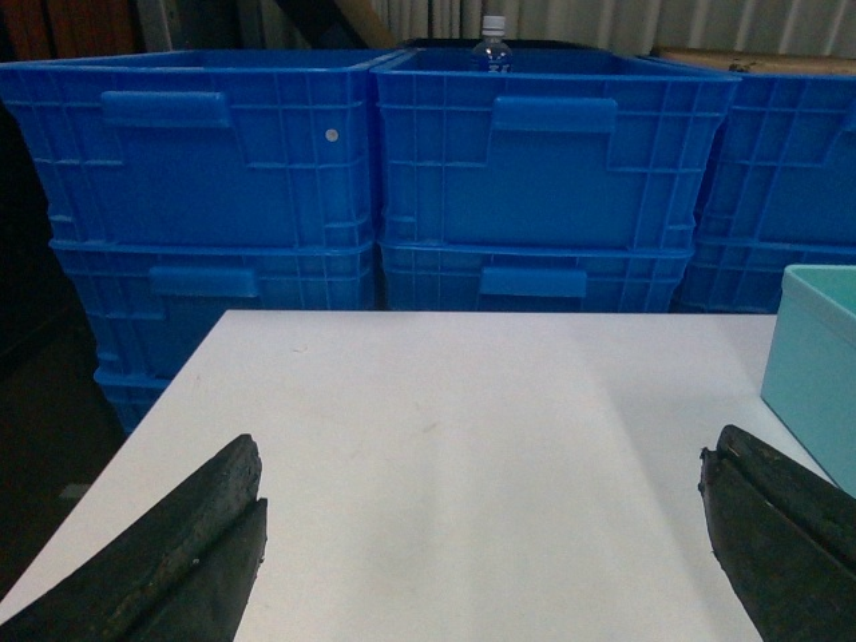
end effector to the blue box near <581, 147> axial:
42.6 cm
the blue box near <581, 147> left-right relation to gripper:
right
